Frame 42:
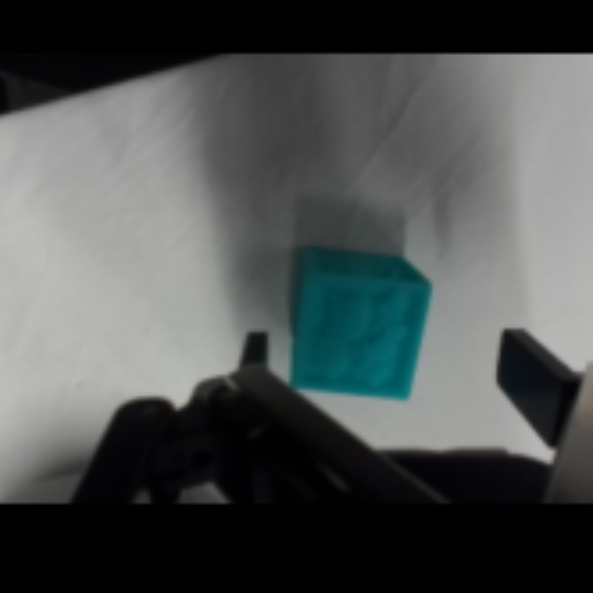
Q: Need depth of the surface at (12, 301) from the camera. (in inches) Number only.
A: 9.3
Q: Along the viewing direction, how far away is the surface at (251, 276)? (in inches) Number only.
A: 9.1
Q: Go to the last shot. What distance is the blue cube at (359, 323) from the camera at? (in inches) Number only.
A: 7.2
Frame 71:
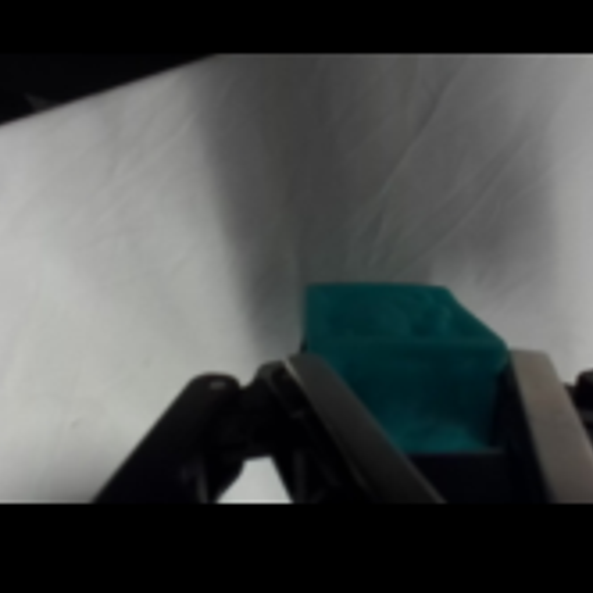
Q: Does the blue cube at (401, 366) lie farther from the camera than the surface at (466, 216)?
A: no
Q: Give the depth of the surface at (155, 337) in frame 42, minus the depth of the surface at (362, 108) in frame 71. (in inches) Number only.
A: 2.5
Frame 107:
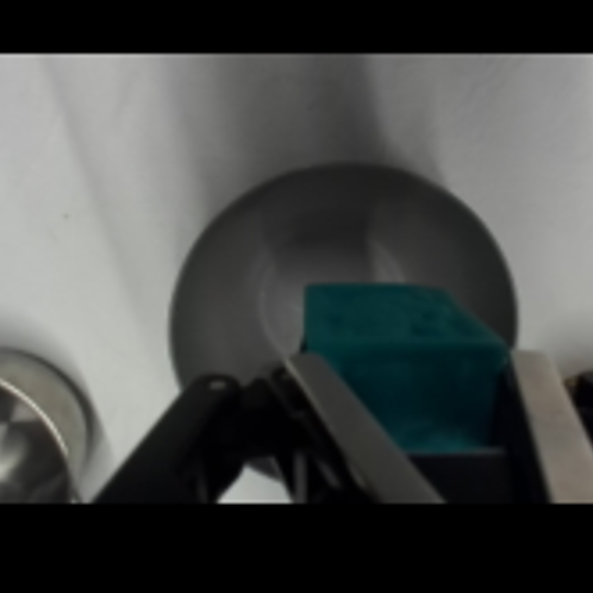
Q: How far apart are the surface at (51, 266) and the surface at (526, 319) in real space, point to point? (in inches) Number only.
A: 11.9
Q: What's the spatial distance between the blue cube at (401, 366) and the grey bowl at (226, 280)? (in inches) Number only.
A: 6.0
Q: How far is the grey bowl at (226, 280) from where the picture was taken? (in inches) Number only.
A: 9.8
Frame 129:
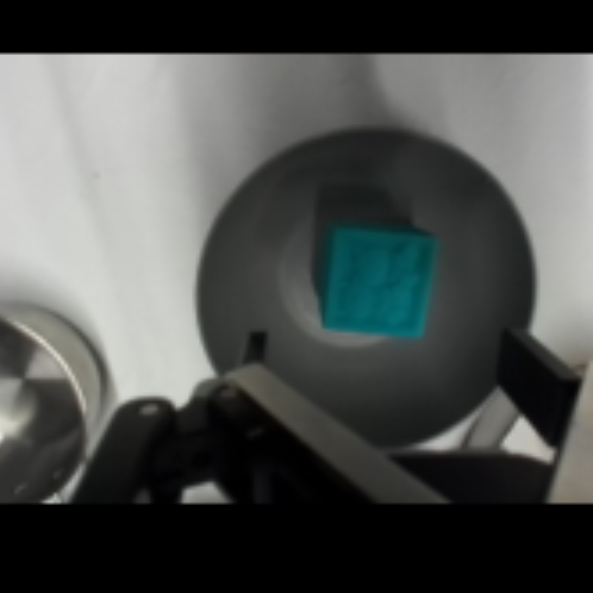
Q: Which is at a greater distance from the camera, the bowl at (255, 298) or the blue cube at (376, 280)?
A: bowl
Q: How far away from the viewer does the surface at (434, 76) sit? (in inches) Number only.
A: 9.7
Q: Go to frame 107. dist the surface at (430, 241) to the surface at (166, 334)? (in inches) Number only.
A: 6.8
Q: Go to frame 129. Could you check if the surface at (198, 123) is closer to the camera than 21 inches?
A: yes
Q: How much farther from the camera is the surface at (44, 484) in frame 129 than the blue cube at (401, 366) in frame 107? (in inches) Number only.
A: 6.3
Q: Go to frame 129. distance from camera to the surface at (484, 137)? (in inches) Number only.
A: 10.1
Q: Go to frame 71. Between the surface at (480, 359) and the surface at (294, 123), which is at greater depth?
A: surface at (294, 123)
